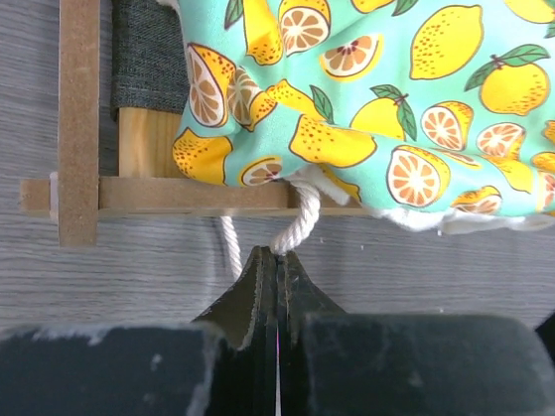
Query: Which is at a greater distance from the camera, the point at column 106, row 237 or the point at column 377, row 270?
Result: The point at column 377, row 270.
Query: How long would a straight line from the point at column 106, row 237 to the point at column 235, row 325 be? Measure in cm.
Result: 14.4 centimetres.
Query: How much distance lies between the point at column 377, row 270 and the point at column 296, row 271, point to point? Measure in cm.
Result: 17.8 centimetres.
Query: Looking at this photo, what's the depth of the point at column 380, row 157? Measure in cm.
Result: 9.5 centimetres.
